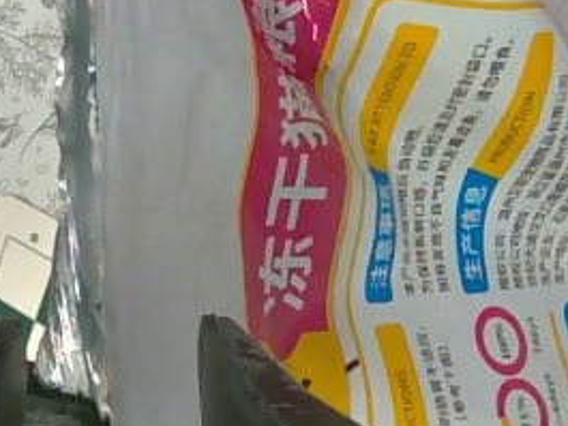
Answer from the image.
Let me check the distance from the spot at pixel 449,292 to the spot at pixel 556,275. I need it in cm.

3.9 cm

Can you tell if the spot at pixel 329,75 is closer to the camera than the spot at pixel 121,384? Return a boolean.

False

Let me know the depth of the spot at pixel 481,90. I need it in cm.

23.3 cm

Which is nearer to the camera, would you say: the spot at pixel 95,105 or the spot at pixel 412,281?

The spot at pixel 95,105

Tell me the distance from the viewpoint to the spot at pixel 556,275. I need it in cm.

26.7 cm

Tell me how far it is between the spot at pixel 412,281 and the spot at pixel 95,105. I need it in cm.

10.4 cm

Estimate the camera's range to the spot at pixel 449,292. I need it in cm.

24.4 cm

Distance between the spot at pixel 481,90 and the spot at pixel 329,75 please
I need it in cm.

3.9 cm

